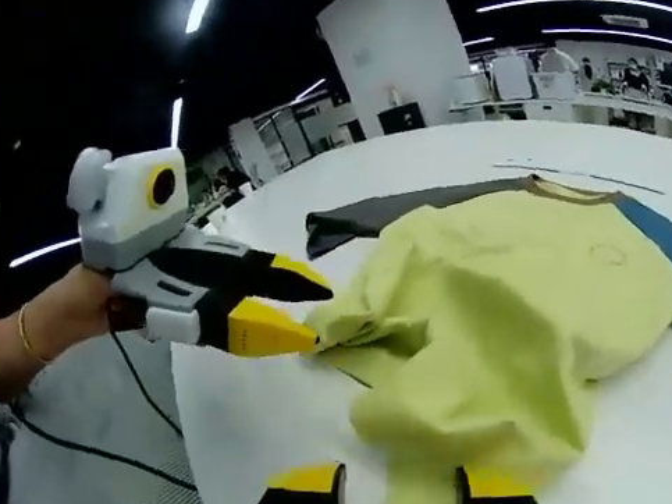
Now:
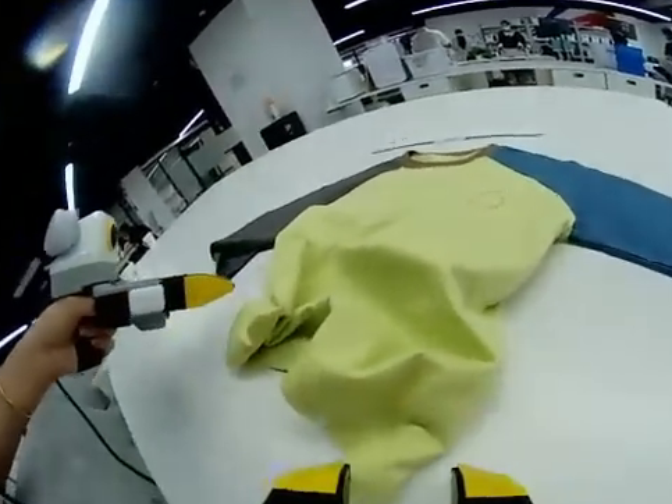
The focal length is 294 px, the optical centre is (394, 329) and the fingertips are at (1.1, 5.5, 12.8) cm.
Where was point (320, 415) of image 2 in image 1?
[383, 451]
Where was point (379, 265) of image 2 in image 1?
[487, 297]
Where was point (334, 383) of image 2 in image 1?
[412, 427]
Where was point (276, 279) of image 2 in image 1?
[372, 278]
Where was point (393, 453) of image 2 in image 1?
out of view
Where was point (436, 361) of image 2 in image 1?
[526, 435]
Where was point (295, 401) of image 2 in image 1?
[360, 427]
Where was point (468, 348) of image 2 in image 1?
[561, 428]
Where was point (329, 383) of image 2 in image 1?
[405, 425]
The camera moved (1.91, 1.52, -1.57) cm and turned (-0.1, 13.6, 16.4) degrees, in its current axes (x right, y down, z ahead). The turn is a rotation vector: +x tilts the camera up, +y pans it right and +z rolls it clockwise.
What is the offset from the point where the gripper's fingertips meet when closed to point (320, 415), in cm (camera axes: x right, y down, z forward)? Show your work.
In image 1: (383, 451)
Lens distortion: small
Without the rotation = (383, 451) rotated by (0.1, -13.6, -16.4) degrees = (349, 461)
Parallax in y = 461 - 415 = 46 px
Pixels from centre = 461 - 329 = 132 px
Depth = (focal length · move down - pixels from centre · move ahead) / parallax = (294 · 1.52 - 132 · (-1.57)) / 46 = (446.88 - (-207.24)) / 46 = 654.12 / 46 = 14.2 cm
Right of the camera ≈ -3.8 cm
Down from the camera ≈ 4.4 cm
Offset = (right, down, depth) - fingertips = (-3.8, 4.4, 14.2) - (1.1, 5.5, 12.8) = (-4.9, -1.1, 1.4) cm
Would closing now pinch that exact spot? maybe
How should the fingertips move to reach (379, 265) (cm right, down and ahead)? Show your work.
In image 1: (487, 297)
Lens distortion: too large to triangulate
Depth ≈ 18.6 cm
Right of the camera ≈ -1.0 cm
Down from the camera ≈ -4.2 cm
Offset = (right, down, depth) - fingertips = (-1.0, -4.2, 18.6) - (1.1, 5.5, 12.8) = (-2.1, -9.7, 5.8) cm
Would closing now pinch that exact spot? no
